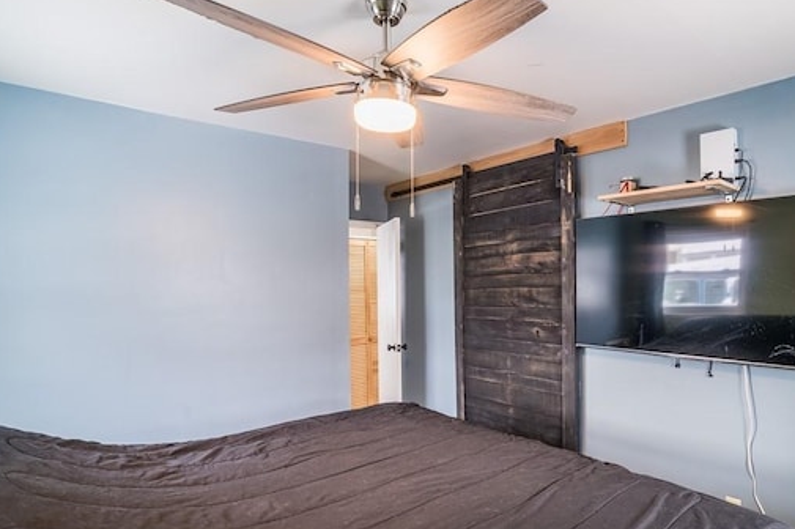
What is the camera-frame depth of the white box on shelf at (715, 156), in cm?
231.8
